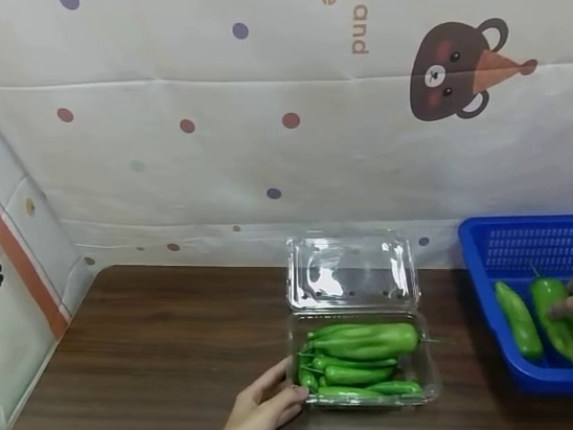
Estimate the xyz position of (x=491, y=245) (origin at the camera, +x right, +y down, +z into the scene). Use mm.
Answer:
(284, 47, 681)

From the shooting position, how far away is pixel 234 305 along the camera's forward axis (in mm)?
748

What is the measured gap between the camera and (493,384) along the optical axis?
23.11 inches

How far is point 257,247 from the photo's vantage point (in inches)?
28.97

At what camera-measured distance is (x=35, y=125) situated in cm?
56.8

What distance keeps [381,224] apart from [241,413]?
1.094 feet

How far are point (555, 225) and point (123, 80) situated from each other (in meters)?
0.59

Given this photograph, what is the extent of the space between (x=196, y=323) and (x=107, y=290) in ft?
0.54

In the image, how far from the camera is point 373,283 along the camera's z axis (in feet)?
2.21

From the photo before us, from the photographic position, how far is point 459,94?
508 mm

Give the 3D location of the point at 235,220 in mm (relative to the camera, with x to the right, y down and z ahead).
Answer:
(-72, 9, 685)

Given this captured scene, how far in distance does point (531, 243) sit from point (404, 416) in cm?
32.1

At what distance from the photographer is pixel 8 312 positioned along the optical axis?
0.60 m

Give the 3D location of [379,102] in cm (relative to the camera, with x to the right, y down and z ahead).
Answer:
(9.9, -13.4, 51.4)

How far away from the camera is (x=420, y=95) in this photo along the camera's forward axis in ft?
1.66

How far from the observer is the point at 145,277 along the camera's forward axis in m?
0.79

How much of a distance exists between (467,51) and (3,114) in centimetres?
51.9

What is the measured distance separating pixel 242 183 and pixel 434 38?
29.7cm
